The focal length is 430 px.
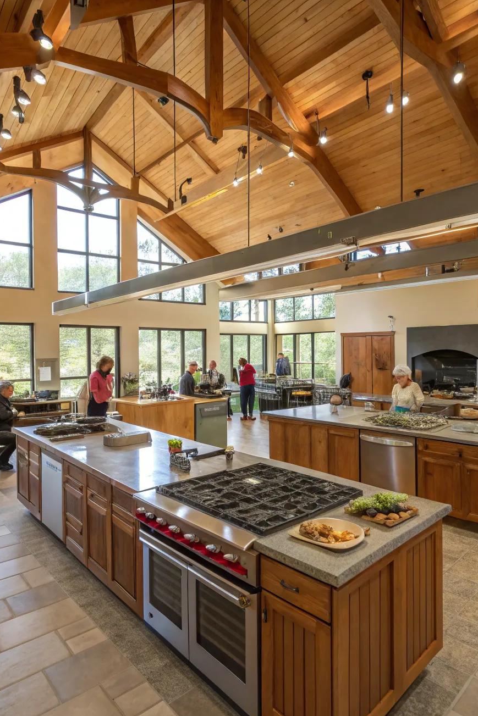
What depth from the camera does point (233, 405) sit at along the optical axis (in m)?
12.5

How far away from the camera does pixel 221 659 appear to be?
1.95 m

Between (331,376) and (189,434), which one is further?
(331,376)

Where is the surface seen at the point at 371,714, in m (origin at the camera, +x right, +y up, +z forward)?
(0.55, -1.48, 1.74)

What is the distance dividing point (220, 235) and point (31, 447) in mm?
8700

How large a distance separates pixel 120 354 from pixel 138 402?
4310 mm

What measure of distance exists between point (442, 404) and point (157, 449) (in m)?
4.66

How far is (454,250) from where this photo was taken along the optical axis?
18.9ft

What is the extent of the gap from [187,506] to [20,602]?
1.64m

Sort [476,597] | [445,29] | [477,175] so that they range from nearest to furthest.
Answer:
1. [476,597]
2. [445,29]
3. [477,175]

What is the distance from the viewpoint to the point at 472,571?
3211mm

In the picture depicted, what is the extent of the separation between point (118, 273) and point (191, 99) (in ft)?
22.8

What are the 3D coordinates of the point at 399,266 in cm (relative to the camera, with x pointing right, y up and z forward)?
(243, 138, 651)

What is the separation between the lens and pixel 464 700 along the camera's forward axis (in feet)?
6.60

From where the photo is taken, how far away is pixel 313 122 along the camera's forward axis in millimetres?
7143

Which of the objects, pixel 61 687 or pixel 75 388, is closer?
pixel 61 687

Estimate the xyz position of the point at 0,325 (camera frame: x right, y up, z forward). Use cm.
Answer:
(-524, 71, 930)

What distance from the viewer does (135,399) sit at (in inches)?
305

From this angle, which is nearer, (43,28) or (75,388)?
(43,28)

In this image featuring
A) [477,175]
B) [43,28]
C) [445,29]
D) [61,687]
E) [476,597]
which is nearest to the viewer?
[61,687]

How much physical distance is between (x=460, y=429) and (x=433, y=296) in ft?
23.4

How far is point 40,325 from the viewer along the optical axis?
31.9 ft

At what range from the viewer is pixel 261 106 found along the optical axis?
6355 millimetres
